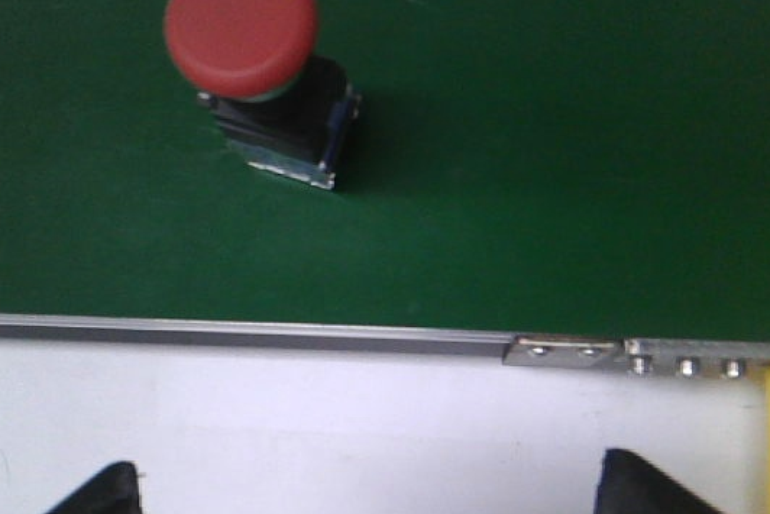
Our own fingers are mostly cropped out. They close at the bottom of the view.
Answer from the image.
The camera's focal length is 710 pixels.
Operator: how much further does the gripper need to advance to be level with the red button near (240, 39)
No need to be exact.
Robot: 0.08 metres
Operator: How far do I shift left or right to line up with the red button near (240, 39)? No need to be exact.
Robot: left: 0.03 metres
